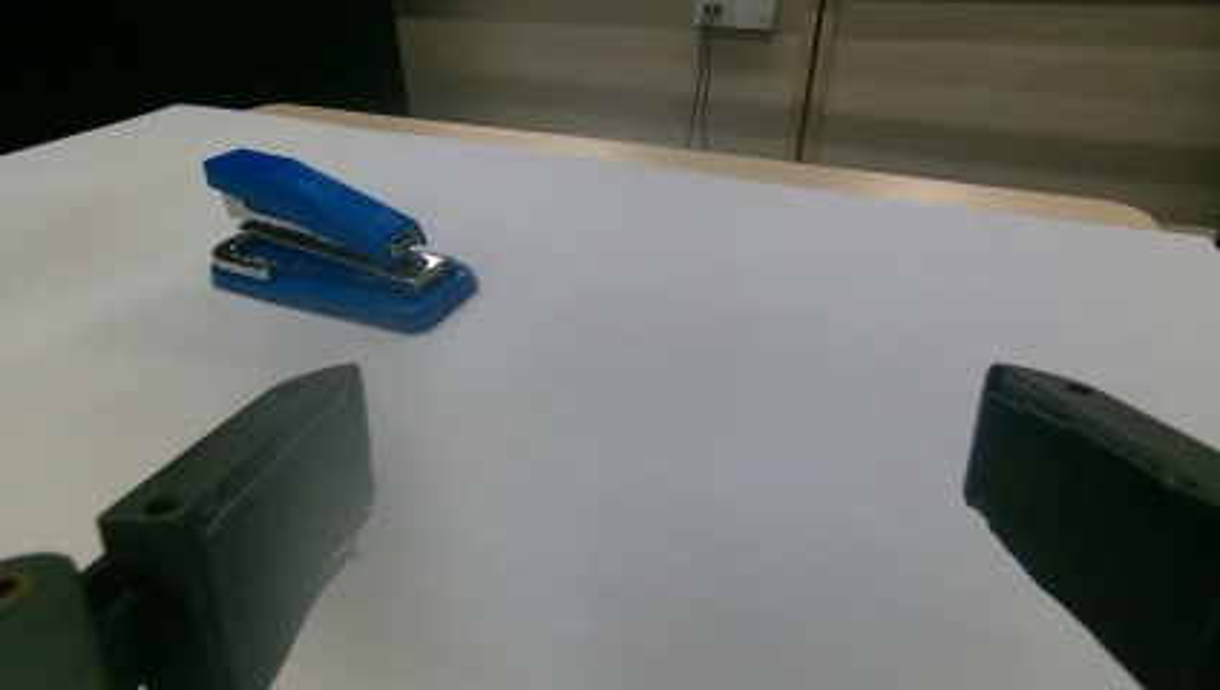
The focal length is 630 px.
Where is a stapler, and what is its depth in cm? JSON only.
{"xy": [323, 254], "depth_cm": 28.6}
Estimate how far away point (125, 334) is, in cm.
27.7
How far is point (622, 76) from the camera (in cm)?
148.4
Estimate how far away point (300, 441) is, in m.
0.072
